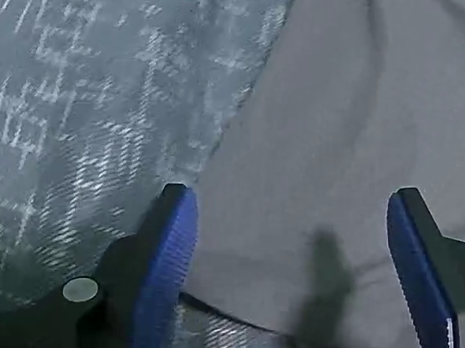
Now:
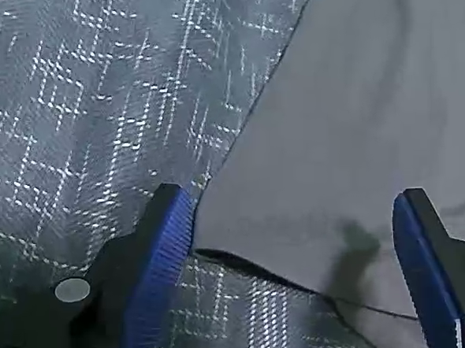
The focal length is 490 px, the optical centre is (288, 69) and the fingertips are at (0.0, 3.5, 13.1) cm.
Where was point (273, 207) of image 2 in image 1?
[236, 246]
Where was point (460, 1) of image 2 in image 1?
[437, 28]
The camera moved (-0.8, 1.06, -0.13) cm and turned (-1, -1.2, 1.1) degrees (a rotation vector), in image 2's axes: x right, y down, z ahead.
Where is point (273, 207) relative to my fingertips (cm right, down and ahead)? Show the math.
In image 1: (236, 246)
Lens distortion: too large to triangulate
Estimated depth ≈ 14.6 cm
Right of the camera = (x − centre x) × depth ÷ focal length = (273 − 288) × 14.6 ÷ 490 = -0.4 cm
Down from the camera = (y − centre y) × depth ÷ focal length = (207 − 69) × 14.6 ÷ 490 = 4.1 cm
Offset = (right, down, depth) − fingertips = (-0.4, 4.1, 14.6) − (0.0, 3.5, 13.1) = (-0.4, 0.6, 1.5) cm
Would closing now pinch that exact spot? maybe
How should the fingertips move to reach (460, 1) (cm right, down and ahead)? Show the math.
In image 1: (437, 28)
Lens distortion: too large to triangulate
Estimated depth ≈ 24.4 cm
Right of the camera ≈ 9.0 cm
Down from the camera ≈ -3.6 cm
Offset = (right, down, depth) − fingertips = (9.0, -3.6, 24.4) − (0.0, 3.5, 13.1) = (9.0, -7.1, 11.3) cm
Would closing now pinch that exact spot? no
